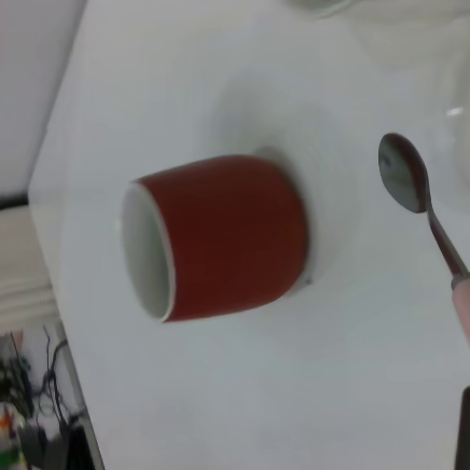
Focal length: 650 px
Prompt: the red cup near (217, 233), width
Response: ~11.2cm.

Prompt: Let me know the depth of the red cup near (217, 233).
Response: ~34.2cm.

